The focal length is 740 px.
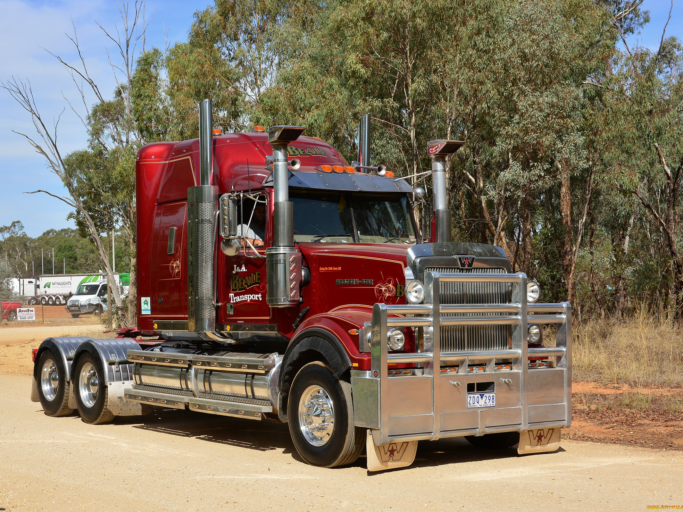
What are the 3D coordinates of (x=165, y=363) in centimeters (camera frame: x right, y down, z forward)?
(-249, 153, 1044)

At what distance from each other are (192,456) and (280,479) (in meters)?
1.78

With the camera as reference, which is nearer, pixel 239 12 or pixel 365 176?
pixel 365 176

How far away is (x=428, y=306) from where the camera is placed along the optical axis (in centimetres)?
733

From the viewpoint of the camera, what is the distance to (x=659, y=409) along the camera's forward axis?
37.4ft

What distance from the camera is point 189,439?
10037mm

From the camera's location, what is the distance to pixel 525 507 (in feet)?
19.6

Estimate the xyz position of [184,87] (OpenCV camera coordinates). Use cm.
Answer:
(-615, -662, 2895)

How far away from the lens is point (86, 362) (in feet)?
38.5

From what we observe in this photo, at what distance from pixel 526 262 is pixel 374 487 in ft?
62.5

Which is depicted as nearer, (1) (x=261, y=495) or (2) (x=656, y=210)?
(1) (x=261, y=495)

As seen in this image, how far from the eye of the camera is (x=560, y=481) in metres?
6.99

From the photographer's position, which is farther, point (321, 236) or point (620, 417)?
point (620, 417)

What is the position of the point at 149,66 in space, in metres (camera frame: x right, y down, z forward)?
(-7.73, -7.63, 29.77)

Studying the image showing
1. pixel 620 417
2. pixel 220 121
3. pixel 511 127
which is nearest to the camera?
pixel 620 417

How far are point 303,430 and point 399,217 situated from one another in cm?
309

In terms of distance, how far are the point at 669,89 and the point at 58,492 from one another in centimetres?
2872

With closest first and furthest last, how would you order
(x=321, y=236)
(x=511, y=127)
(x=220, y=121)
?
1. (x=321, y=236)
2. (x=511, y=127)
3. (x=220, y=121)

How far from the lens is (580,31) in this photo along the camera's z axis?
2389 cm

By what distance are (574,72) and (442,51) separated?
167 inches

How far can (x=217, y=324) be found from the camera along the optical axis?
979cm

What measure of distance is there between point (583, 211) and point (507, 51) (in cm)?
1004

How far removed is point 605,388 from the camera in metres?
13.7
